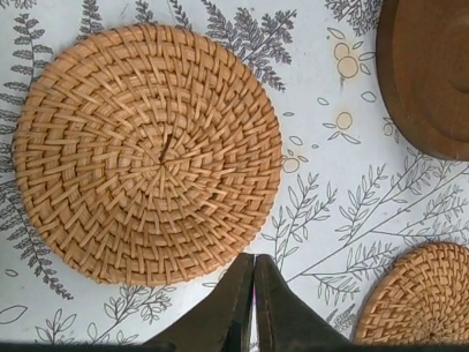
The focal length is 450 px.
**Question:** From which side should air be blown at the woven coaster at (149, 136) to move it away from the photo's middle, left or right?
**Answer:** right

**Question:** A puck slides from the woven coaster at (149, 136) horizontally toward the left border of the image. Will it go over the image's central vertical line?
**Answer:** no

